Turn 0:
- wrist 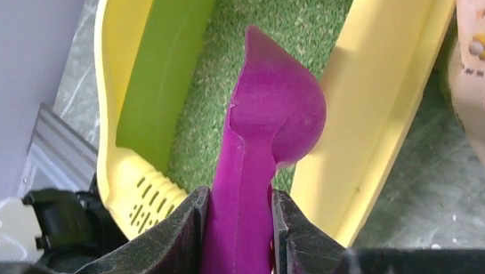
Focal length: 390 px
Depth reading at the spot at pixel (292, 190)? 24.2 centimeters
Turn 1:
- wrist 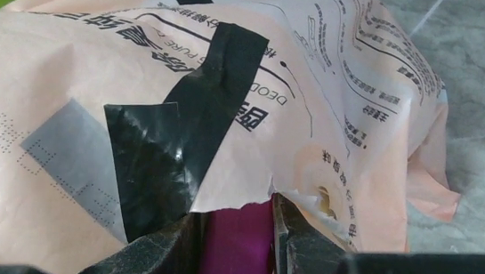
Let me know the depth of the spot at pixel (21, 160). 10.6 centimeters
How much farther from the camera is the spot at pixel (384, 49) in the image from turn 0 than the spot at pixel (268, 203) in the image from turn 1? 10.1 centimeters
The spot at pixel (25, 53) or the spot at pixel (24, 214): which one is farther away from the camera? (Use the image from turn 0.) The spot at pixel (25, 53)
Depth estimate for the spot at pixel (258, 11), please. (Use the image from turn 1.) 15.3 centimeters
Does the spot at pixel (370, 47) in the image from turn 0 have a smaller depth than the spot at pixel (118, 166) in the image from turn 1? No
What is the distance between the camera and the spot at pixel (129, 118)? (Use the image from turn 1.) 11.2 centimeters
